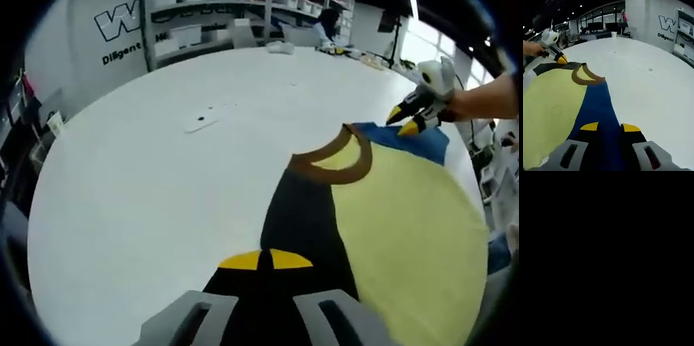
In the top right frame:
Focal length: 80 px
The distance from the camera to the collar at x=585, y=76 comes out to 0.212 metres.
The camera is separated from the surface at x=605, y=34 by 1.910 metres.
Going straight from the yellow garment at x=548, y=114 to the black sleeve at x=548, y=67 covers 0.300 metres.
